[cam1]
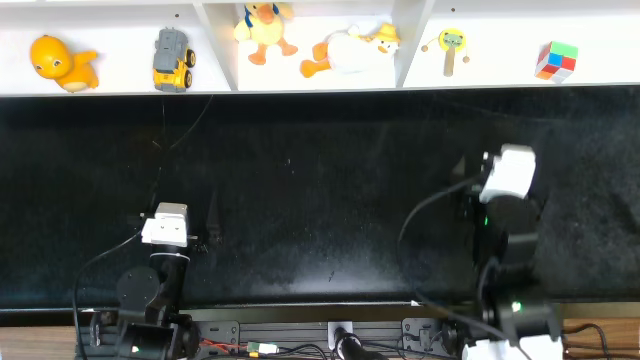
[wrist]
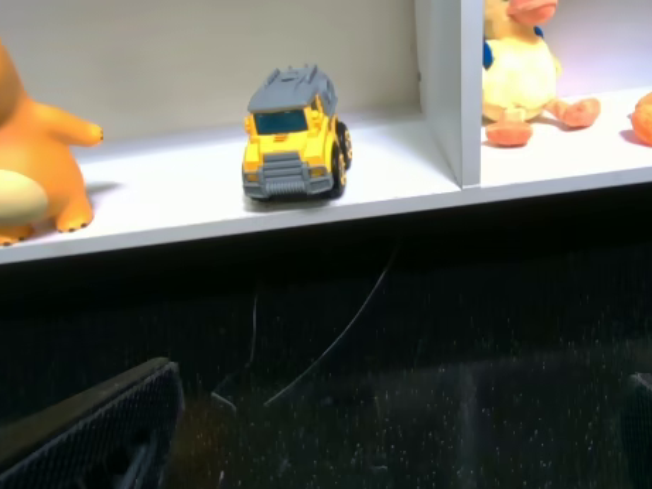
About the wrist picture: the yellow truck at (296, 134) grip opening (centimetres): 6.7
